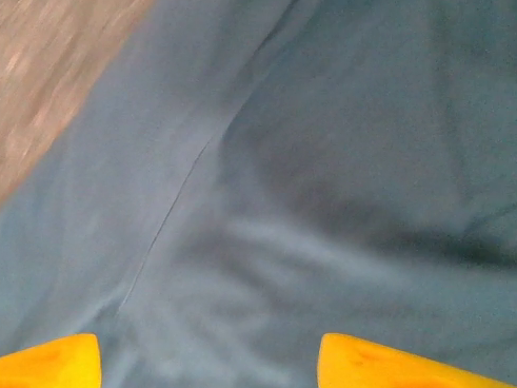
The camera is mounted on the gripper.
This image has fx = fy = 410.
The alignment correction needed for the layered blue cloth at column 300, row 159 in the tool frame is 4.0 centimeters right and 0.9 centimeters up.
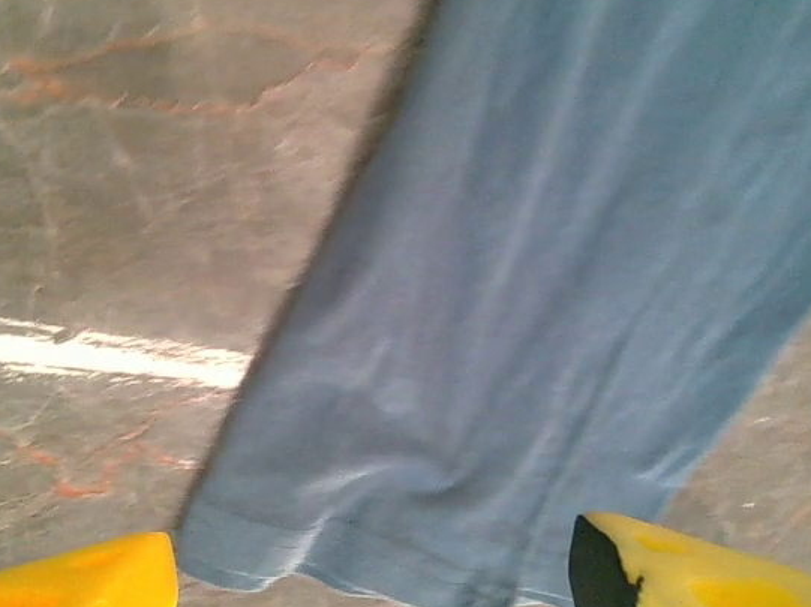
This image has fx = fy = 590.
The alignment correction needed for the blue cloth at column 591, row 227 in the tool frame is 7.0 centimeters right and 1.9 centimeters up.
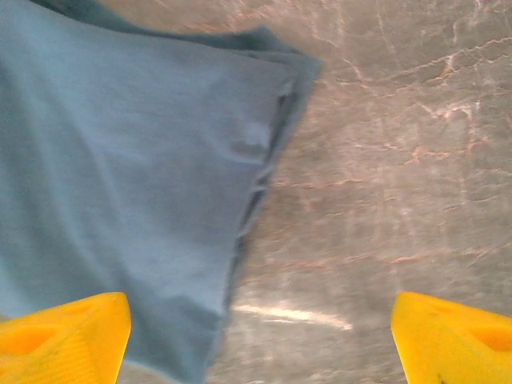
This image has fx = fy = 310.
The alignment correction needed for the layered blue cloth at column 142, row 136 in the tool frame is 7.3 centimeters left and 1.7 centimeters up.
